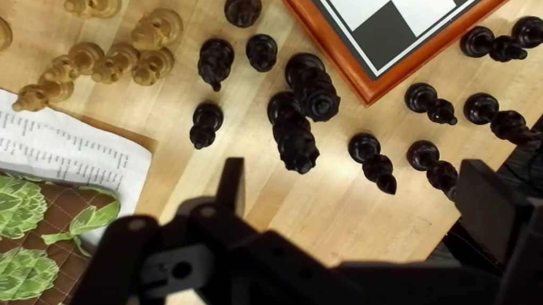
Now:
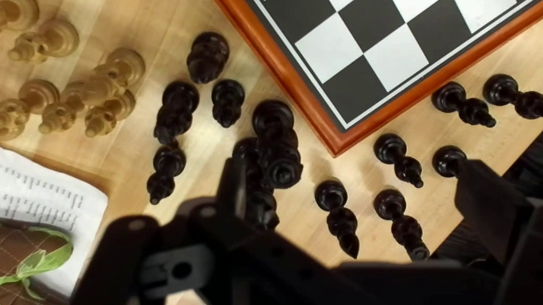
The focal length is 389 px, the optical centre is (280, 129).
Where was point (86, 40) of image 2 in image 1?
[127, 2]
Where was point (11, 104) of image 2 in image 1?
[64, 58]
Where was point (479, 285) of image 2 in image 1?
on the gripper
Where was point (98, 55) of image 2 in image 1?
[139, 16]
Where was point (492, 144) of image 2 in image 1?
[523, 90]
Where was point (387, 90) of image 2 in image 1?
[416, 35]
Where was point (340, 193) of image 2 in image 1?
[373, 144]
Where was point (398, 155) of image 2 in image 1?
[430, 101]
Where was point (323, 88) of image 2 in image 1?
[353, 35]
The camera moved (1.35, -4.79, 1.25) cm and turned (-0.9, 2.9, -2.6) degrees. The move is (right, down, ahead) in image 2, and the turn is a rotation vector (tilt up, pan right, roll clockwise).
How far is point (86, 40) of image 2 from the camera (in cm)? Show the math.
Same point in image 1: (127, 2)
Lens distortion: small
Corrected for the turn = (127, 2) rotated by (0.9, -2.9, 2.6) degrees = (109, -15)
Disparity in y = -15 − 40 = -55 px
Pixels from centre = -15 − 129 = -144 px
Depth = (focal length × move down − pixels from centre × move ahead) ÷ disparity = (389 × (-4.79) − (-144) × 1.25) ÷ (-55) = (-1863.31 − (-180)) ÷ (-55) = -1683.31 ÷ (-55) = 30.6 cm
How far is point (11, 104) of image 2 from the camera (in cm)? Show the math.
Same point in image 1: (64, 58)
Lens distortion: small
Corrected for the turn = (64, 58) rotated by (0.9, -2.9, 2.6) degrees = (40, 39)
Disparity in y = 39 − 104 = -65 px
Pixels from centre = 39 − 129 = -90 px
Depth = (focal length × move down − pixels from centre × move ahead) ÷ disparity = (389 × (-4.79) − (-90) × 1.25) ÷ (-65) = (-1863.31 − (-112.5)) ÷ (-65) = -1750.81 ÷ (-65) = 26.9 cm
